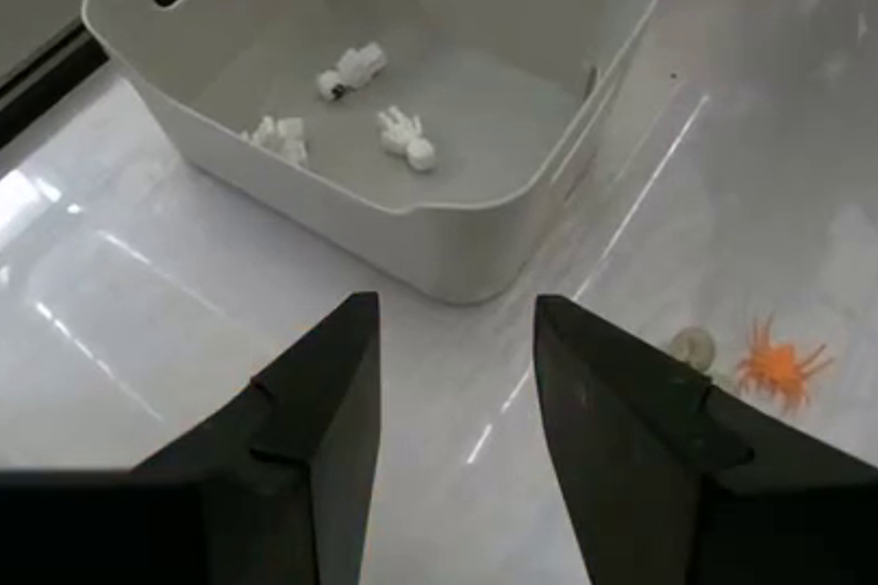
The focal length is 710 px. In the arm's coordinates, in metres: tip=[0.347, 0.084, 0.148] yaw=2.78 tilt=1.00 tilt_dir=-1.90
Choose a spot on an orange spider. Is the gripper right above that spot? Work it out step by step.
Orange spider: at (772, 368)
Where the gripper would land: (453, 539)
Offset right in the picture ≈ 0.117 m
Offset up in the picture ≈ 0.053 m
Picture right, in the arm's axes = (cos(yaw), sin(yaw)) = (cos(2.78), sin(2.78)) = (-0.935, 0.354)
Picture up, in the arm's axes = (-sin(yaw), cos(yaw)) = (-0.354, -0.935)
Move = offset right × picture right + offset up × picture up = 0.117 × (-0.935, 0.354) + 0.053 × (-0.354, -0.935) = (-0.128, -0.008) m
Goal = tip + move = (0.347, 0.084) + (-0.128, -0.008) = (0.219, 0.076) m
Length of the move = √((-0.128)² + (-0.008)²) = 0.128 m
Lined up (within 0.02 m)? 0.128 ≥ 0.02, so no
